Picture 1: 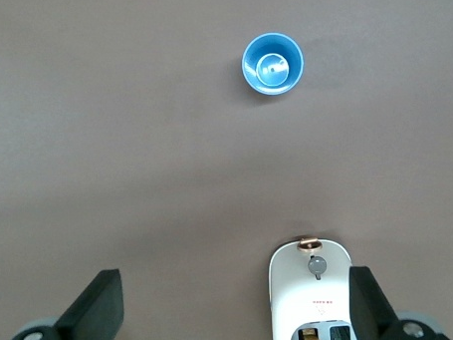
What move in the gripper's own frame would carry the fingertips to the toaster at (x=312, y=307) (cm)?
right 7.7, then down 19.3, then forward 29.6

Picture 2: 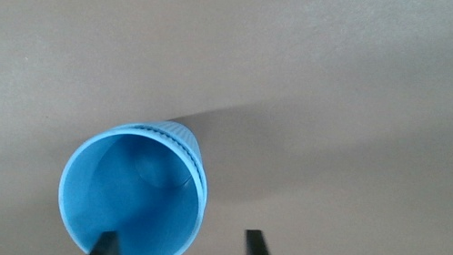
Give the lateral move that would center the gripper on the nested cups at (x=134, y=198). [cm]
left 4.2

